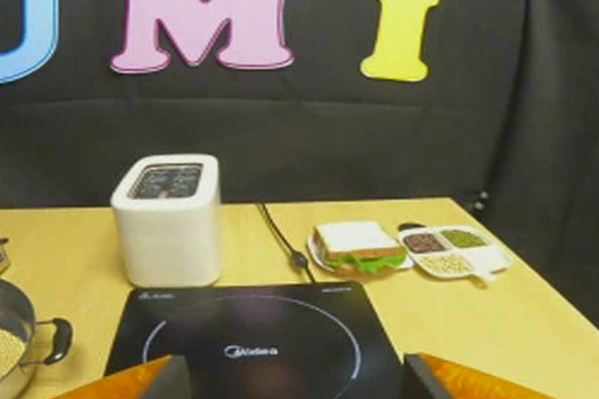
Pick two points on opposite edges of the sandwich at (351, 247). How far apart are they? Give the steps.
Real size ≈ 12.3 cm
Edges: (314, 247), (404, 247)
Size in the image = 404 − 314 = 90 px
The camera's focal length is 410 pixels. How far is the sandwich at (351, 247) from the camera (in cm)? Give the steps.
Distance from the camera = focal length × real size / size in the image = 410 × 12.3 / 90 = 56.0 cm
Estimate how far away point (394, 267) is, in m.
0.540
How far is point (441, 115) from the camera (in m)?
0.868
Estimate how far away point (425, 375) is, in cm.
12.3
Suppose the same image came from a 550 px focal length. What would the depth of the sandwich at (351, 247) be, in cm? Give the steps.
Distance from the camera = focal length × real size / size in the image = 550 × 12.3 / 90 = 75.2 cm
